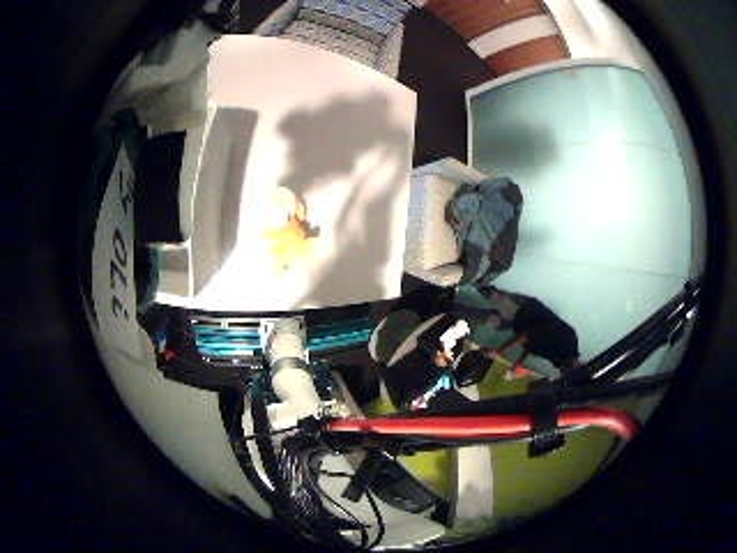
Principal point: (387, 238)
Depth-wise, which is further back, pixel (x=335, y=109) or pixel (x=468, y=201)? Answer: Pixel (x=468, y=201)
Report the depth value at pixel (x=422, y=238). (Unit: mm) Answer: 1127 millimeters
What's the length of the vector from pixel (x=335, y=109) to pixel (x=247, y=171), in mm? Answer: 296 millimeters
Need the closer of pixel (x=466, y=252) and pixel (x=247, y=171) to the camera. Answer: Pixel (x=247, y=171)
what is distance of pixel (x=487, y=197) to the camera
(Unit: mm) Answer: 1232 millimeters
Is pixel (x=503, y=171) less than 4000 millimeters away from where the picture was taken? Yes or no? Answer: Yes
